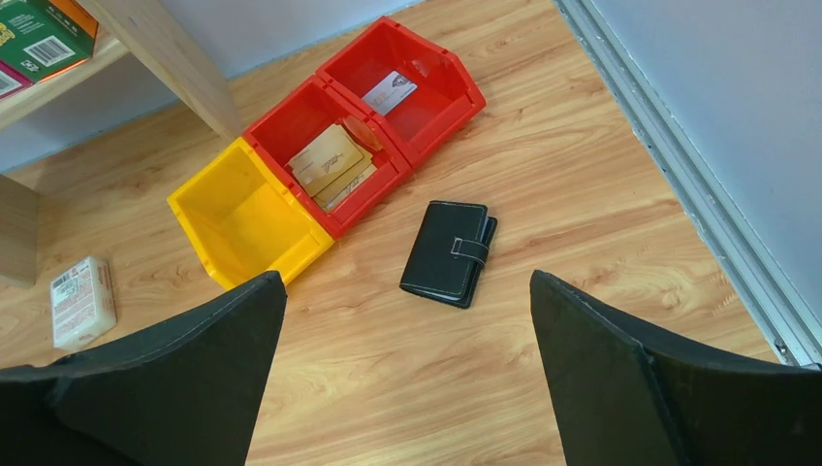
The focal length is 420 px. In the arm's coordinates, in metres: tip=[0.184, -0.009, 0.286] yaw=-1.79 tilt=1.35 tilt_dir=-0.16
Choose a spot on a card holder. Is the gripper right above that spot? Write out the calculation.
Card holder: pixel (449, 251)
Spot straight below the gripper: (481, 379)
Offset right in the image ~ -0.022 m
Offset up in the image ~ 0.124 m
Image right, in the arm's axes = (cos(yaw), sin(yaw)) = (cos(-1.79), sin(-1.79)) = (-0.217, -0.976)
Image up, in the arm's axes = (-sin(yaw), cos(yaw)) = (0.976, -0.217)
Move = offset right * image right + offset up * image up = -0.022 * (-0.217, -0.976) + 0.124 * (0.976, -0.217) = (0.126, -0.005) m
New position = tip + move = (0.184, -0.009) + (0.126, -0.005) = (0.310, -0.014) m
Length of the move = sqrt(0.126**2 + (-0.005)**2) = 0.126 m
Lined up (within 0.02 m)? 0.126 >= 0.02, so no
